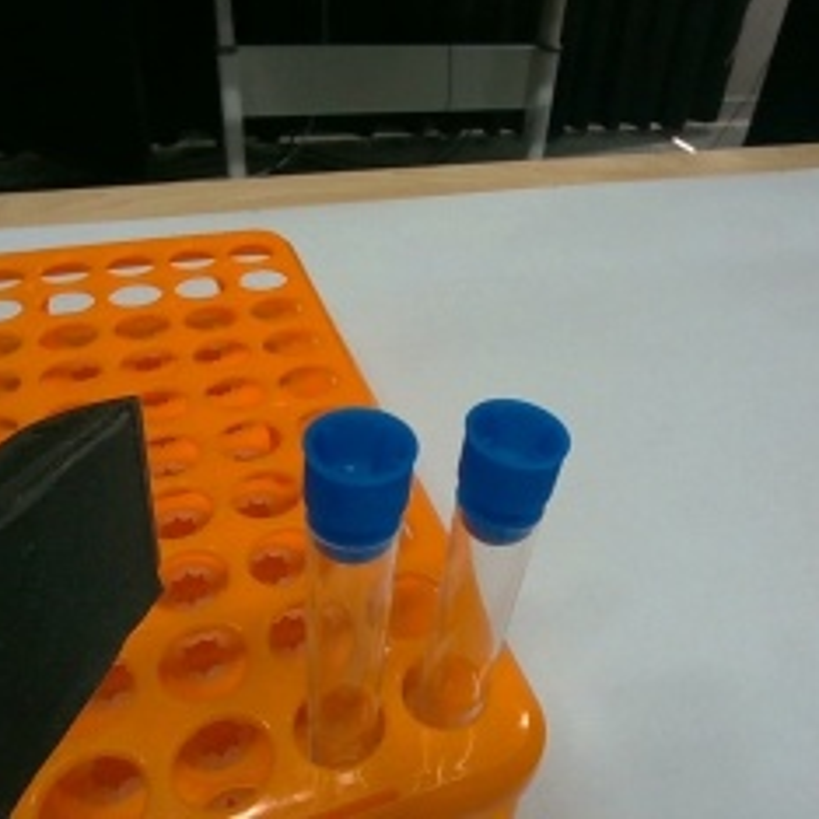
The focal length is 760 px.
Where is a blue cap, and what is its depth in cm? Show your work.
Location: (362, 446)
Edges: (360, 411), (360, 561)
Size in pixels = 561 − 411 = 150 px
True size ≈ 2.2 cm
Depth = focal length × true size ÷ size in pixels = 760 × 2.2 ÷ 150 = 11.1 cm
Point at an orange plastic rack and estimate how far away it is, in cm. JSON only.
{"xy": [176, 320], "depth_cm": 25.6}
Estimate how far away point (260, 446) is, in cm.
21.3
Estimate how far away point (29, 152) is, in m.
1.74
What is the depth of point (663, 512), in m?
0.27
